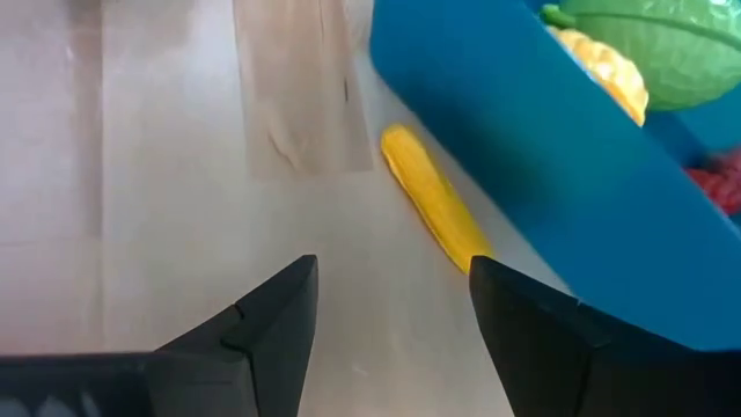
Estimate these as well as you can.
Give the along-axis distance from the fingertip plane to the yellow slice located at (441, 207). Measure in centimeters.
~2.5 cm

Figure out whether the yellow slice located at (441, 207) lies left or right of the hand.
right

